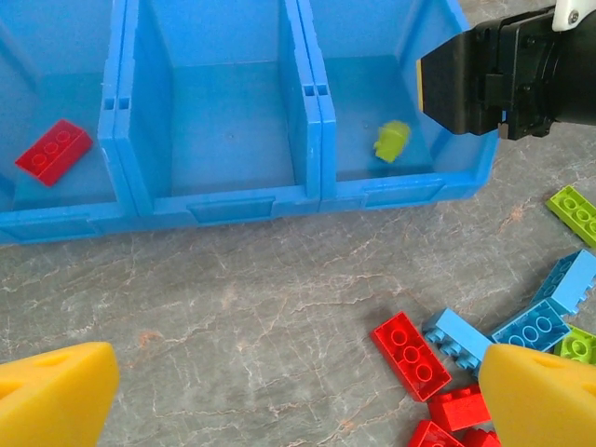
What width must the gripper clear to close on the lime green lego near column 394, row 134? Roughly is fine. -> Around 1 in
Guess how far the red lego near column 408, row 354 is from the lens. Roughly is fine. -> Around 12 in
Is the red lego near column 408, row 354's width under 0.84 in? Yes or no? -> No
